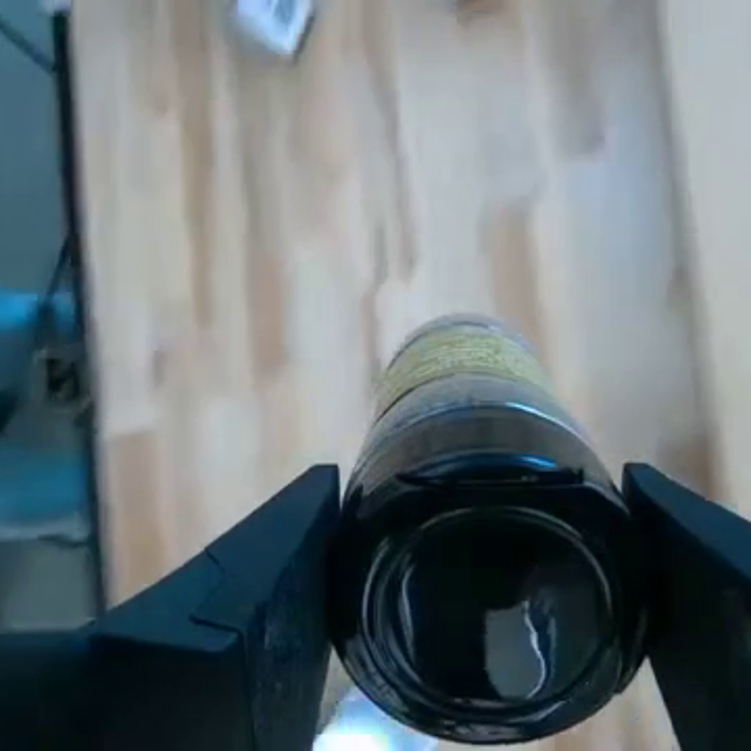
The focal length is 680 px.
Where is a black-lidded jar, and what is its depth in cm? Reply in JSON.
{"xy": [485, 614], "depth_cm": 8.7}
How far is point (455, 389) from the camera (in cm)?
11.2
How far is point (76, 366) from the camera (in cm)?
51.6
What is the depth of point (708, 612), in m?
0.075
